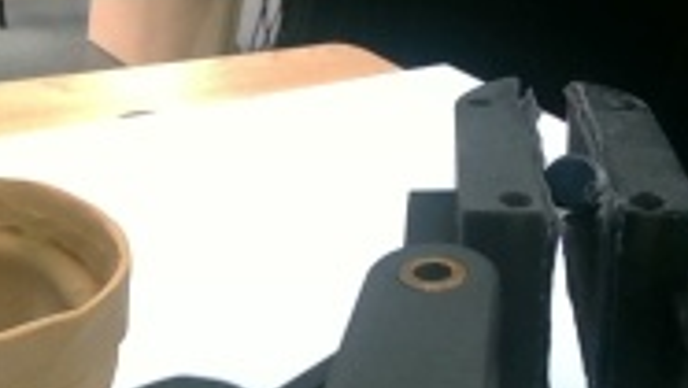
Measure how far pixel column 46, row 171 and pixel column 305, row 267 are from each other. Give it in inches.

4.9 inches

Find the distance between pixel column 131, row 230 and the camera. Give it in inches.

13.8 inches

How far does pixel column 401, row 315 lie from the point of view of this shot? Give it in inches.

2.8 inches

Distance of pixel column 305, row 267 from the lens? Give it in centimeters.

34.9 centimeters

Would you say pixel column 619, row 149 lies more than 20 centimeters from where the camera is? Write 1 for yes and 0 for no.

0

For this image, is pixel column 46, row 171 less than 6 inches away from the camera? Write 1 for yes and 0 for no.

0

